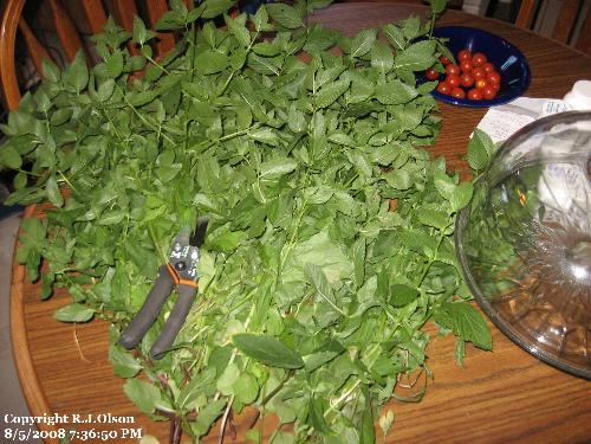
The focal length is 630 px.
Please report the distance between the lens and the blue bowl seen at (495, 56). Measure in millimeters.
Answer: The estimated depth of the blue bowl seen at (495, 56) from the camera is 1221 millimeters.
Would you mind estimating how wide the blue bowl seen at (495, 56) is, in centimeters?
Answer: The width of the blue bowl seen at (495, 56) is 20 centimeters.
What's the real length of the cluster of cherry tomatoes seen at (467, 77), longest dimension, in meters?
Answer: The length of the cluster of cherry tomatoes seen at (467, 77) is about 0.14 meters.
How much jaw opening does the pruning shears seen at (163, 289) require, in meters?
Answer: The real width of the pruning shears seen at (163, 289) is roughly 0.05 meters.
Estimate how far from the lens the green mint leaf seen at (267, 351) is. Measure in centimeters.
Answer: The camera is separated from the green mint leaf seen at (267, 351) by 68 centimeters.
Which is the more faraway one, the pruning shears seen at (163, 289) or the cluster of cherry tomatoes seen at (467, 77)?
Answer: For the pruning shears seen at (163, 289) versus the cluster of cherry tomatoes seen at (467, 77), the deeper object is the cluster of cherry tomatoes.
